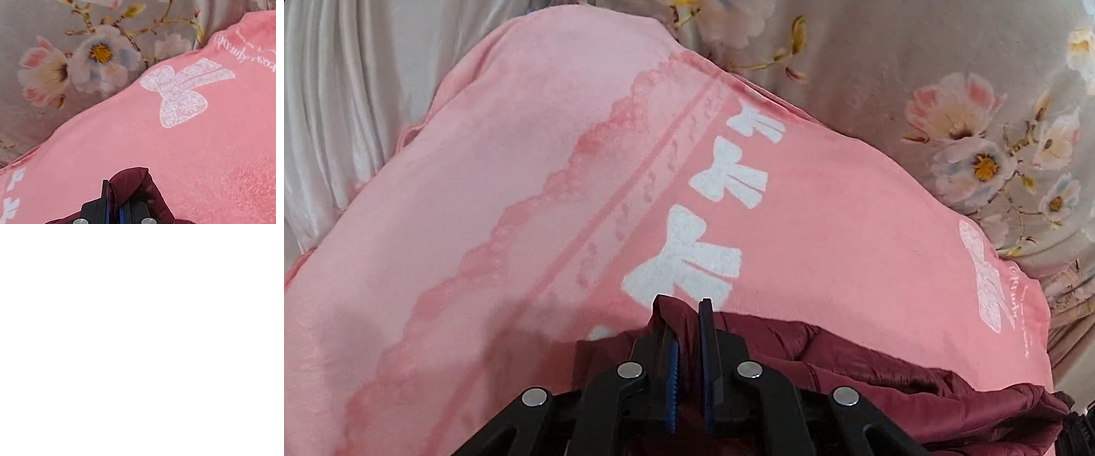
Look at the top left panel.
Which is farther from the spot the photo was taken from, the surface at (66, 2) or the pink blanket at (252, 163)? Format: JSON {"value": "surface at (66, 2)"}
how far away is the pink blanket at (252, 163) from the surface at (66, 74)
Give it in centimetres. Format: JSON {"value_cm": 51}
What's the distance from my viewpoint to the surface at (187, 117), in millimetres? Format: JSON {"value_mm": 374}
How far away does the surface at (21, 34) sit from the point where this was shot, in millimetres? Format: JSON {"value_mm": 417}
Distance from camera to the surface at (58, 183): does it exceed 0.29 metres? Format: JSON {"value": true}
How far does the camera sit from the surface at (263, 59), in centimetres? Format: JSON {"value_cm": 39}
